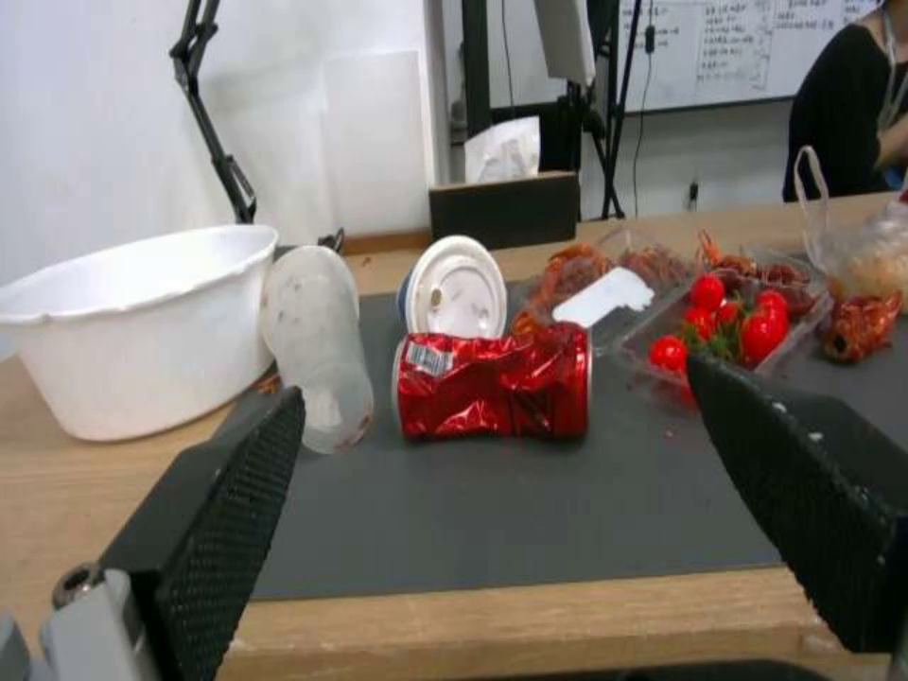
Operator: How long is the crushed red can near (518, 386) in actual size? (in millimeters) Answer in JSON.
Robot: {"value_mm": 130}
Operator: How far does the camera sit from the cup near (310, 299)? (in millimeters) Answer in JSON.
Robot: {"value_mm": 366}
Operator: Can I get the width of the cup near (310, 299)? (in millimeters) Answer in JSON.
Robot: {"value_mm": 70}
